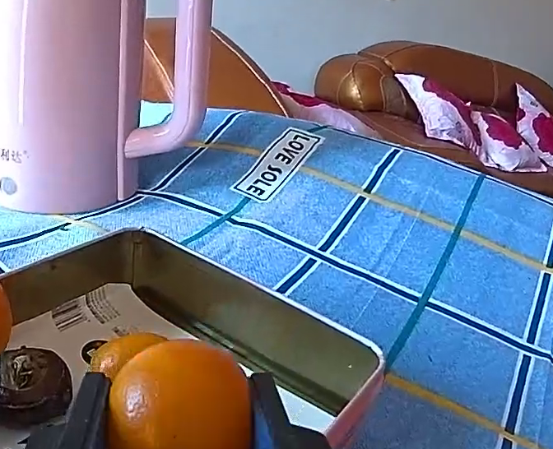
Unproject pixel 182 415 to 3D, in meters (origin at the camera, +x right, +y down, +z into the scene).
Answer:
(-0.018, 0.039, 0.096)

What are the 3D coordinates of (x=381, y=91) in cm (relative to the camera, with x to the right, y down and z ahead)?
(51.3, -62.5, 231.6)

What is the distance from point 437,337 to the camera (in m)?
0.286

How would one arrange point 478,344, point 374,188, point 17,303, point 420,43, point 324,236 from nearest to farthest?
point 17,303, point 478,344, point 324,236, point 374,188, point 420,43

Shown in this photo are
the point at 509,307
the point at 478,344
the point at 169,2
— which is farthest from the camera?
the point at 169,2

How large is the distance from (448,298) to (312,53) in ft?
7.878

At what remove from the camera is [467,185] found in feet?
1.305

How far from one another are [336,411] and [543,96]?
3.389 m

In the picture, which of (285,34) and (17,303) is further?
(285,34)

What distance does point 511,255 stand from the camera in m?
0.346

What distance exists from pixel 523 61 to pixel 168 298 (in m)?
3.621

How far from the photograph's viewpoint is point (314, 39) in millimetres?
2502

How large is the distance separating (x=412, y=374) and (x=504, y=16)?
341.2cm

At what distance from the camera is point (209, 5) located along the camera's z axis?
329mm

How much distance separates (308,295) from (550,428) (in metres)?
0.167

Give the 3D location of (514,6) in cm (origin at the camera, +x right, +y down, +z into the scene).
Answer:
(168.7, -146.6, 295.4)

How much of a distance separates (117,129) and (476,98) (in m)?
2.690

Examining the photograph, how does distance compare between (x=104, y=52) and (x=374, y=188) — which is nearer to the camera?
(x=104, y=52)

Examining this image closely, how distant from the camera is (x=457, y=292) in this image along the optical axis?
32.1 centimetres

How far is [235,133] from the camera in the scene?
0.459 metres

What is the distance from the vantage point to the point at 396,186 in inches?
15.76

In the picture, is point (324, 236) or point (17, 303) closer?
point (17, 303)

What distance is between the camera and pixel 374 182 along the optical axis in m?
0.403
